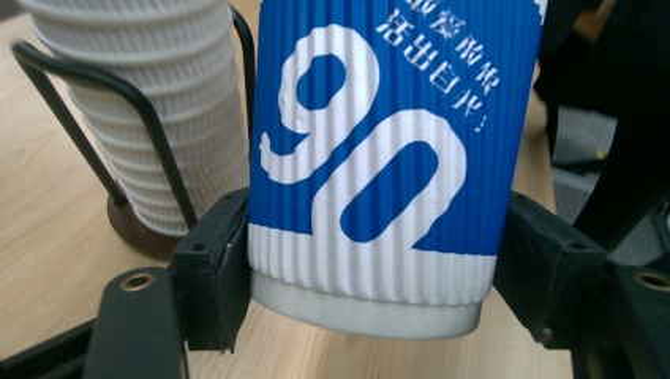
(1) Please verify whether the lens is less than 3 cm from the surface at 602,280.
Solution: nope
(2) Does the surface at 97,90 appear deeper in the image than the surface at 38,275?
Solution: nope
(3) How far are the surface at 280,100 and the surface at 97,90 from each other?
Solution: 12.0 cm
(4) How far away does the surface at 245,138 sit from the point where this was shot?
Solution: 21.8 cm
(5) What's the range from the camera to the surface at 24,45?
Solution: 13.5 cm
